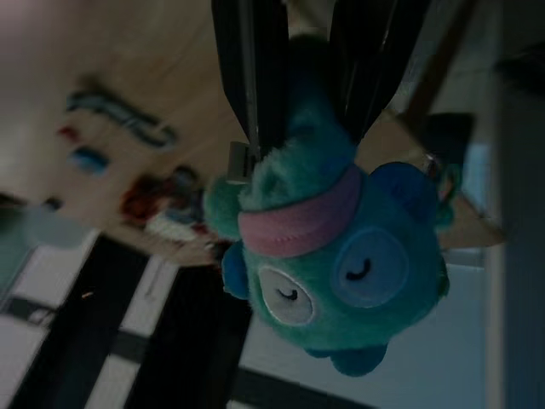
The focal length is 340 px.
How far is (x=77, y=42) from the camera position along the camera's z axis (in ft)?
1.213

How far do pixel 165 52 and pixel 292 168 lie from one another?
1.117ft

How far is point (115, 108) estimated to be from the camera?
0.459 meters

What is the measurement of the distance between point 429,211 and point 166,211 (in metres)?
0.746

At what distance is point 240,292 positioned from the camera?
10.9 cm

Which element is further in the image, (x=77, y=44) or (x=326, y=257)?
(x=77, y=44)

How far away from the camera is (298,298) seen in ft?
0.289

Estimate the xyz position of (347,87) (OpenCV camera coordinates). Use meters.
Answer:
(0.016, -0.026, 0.074)

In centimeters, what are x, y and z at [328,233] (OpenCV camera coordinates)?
(1.2, 0.6, 7.6)

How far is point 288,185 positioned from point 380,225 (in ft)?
0.080

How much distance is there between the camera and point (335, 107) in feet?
0.258

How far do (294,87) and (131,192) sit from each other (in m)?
0.646

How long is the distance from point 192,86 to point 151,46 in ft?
0.196

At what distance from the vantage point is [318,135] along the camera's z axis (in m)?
0.074

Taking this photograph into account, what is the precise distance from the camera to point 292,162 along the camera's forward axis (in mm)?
72

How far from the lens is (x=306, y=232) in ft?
0.246

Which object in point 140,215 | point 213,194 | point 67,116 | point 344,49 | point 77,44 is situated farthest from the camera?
point 140,215

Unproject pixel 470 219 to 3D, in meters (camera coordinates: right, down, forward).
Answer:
(0.294, 0.017, 0.500)

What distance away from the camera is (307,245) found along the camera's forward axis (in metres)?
0.077

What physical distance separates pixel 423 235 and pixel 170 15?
316mm

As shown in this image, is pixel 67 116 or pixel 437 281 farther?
pixel 67 116

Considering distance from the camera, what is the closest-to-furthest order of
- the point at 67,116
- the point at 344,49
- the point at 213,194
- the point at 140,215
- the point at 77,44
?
the point at 344,49, the point at 213,194, the point at 77,44, the point at 67,116, the point at 140,215

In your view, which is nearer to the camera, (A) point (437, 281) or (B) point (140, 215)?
(A) point (437, 281)
